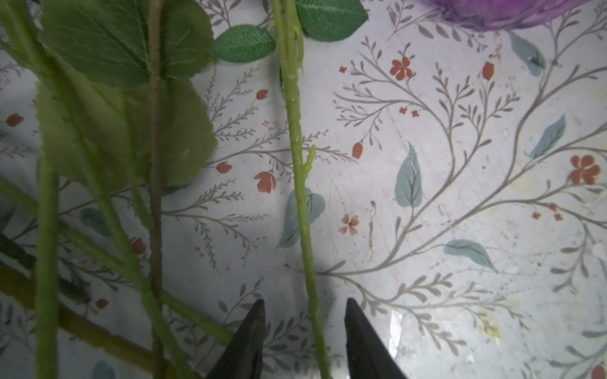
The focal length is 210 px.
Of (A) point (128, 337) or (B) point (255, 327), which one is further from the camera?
(A) point (128, 337)

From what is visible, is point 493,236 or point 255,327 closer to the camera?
point 255,327

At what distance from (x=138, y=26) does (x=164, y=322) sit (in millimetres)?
130

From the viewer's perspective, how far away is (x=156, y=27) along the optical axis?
10.4 centimetres

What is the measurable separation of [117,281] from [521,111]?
233mm

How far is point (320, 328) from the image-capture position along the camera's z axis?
102mm

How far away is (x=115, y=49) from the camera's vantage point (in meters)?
0.10

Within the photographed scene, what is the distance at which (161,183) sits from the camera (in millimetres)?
103

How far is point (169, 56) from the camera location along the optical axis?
0.11 m

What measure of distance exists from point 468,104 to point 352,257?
0.10 meters

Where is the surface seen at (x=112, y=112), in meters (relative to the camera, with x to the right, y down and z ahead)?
(-0.090, -0.034, 0.100)

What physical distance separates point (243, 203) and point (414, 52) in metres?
0.12

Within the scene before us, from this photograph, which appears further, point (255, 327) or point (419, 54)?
point (419, 54)

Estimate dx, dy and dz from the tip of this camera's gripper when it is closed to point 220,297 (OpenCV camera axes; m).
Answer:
(-0.043, 0.002, 0.016)

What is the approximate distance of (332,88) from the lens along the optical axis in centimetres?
12.0

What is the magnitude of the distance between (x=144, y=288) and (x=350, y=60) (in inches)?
5.78

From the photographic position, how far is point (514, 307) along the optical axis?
0.10 m

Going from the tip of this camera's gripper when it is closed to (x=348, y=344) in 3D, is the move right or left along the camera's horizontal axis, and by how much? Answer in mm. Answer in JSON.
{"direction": "right", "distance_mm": 19}

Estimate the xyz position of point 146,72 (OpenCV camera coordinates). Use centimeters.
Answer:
(-7.6, -5.3, 10.3)

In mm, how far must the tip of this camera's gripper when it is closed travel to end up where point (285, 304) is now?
17

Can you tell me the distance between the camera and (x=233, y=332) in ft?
0.35

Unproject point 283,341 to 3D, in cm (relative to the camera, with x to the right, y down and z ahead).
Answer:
(-1.0, 7.1, 10.7)

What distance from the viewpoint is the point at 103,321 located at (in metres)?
0.11

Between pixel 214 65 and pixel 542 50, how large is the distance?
186mm

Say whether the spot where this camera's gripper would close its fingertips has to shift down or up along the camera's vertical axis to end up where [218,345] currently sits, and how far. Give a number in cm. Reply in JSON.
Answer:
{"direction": "down", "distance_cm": 2.3}
